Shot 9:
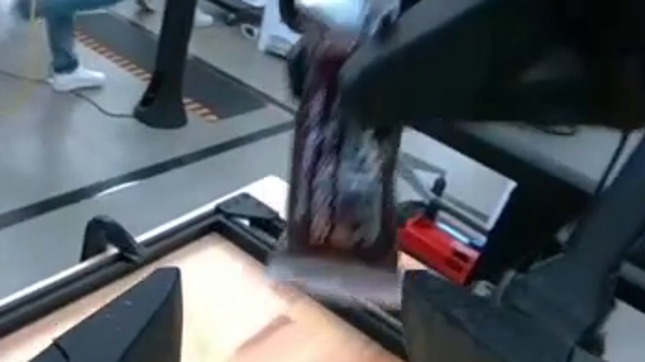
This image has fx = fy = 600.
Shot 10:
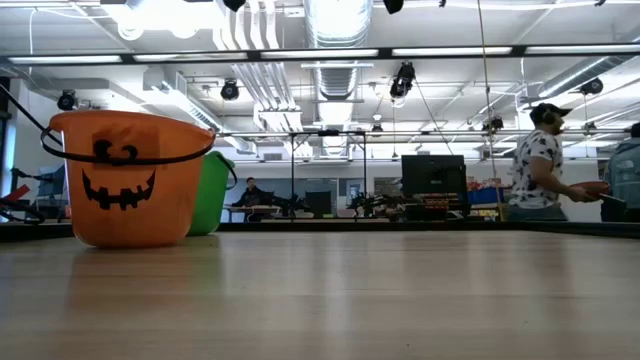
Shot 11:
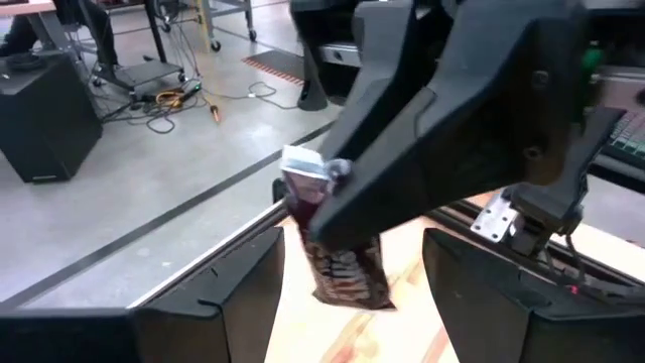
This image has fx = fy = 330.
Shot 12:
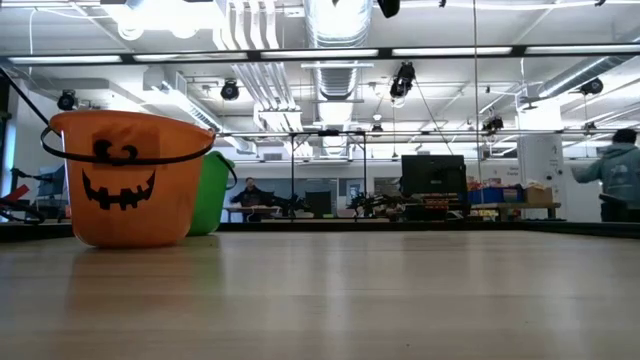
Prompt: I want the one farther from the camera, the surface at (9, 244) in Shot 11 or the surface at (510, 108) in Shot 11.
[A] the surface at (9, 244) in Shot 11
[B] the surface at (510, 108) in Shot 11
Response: A

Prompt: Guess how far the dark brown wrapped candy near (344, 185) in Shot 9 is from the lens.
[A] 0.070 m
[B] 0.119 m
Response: B

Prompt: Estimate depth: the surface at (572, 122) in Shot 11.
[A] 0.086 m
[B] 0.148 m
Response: A

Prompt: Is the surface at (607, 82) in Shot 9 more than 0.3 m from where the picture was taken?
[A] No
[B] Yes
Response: A

